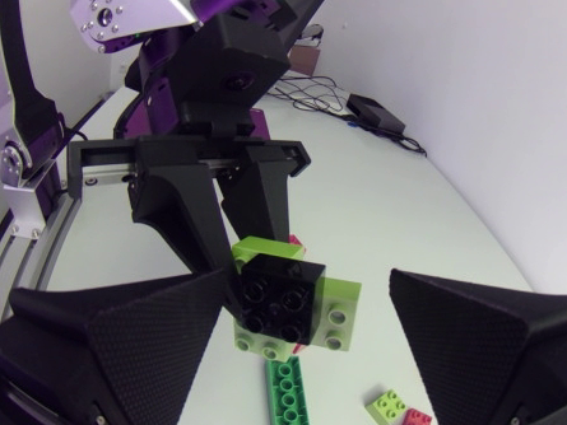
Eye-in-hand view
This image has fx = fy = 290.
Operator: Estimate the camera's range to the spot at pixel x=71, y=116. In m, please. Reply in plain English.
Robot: In this image, the depth of the spot at pixel x=71, y=116 is roughly 1.707 m.
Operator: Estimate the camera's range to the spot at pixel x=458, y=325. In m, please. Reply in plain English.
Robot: In this image, the depth of the spot at pixel x=458, y=325 is roughly 0.062 m.
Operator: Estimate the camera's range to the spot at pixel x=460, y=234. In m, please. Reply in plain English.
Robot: In this image, the depth of the spot at pixel x=460, y=234 is roughly 0.558 m.
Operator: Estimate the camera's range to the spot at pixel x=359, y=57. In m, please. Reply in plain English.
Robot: In this image, the depth of the spot at pixel x=359, y=57 is roughly 1.352 m.
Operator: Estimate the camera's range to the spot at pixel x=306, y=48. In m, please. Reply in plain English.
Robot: In this image, the depth of the spot at pixel x=306, y=48 is roughly 1.914 m.
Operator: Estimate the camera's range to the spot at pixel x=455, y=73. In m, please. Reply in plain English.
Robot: In this image, the depth of the spot at pixel x=455, y=73 is roughly 0.734 m.
